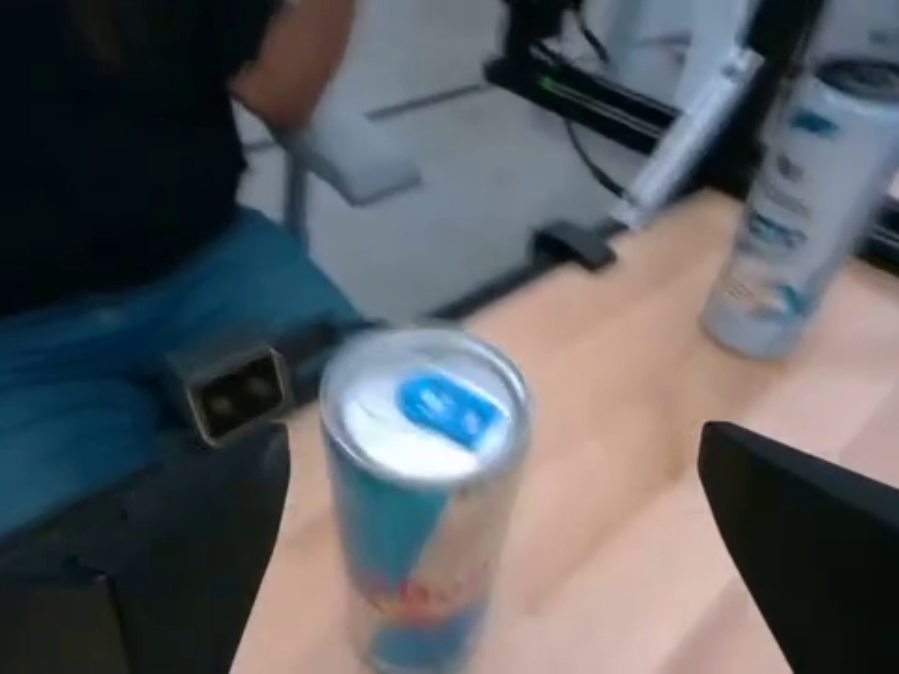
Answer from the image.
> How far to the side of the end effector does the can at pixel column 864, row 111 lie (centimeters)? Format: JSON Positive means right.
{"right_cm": 17.2}
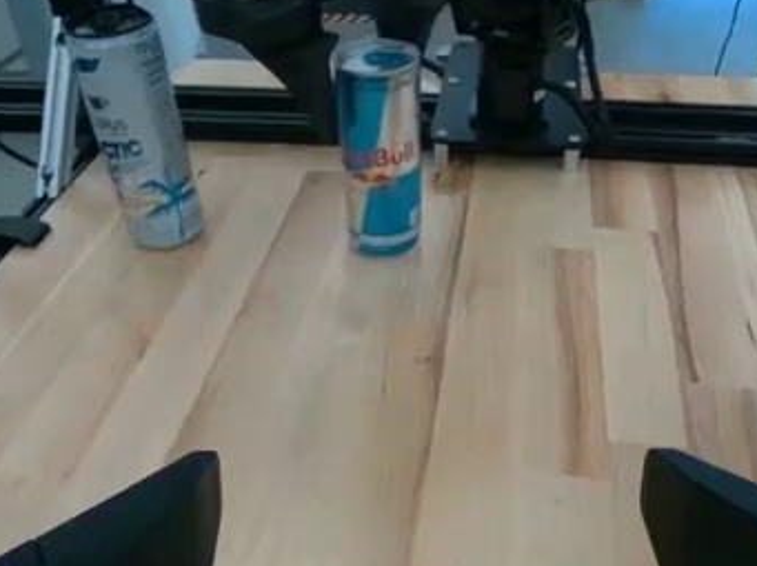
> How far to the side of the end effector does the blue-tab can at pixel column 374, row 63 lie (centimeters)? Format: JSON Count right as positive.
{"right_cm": -1.0}
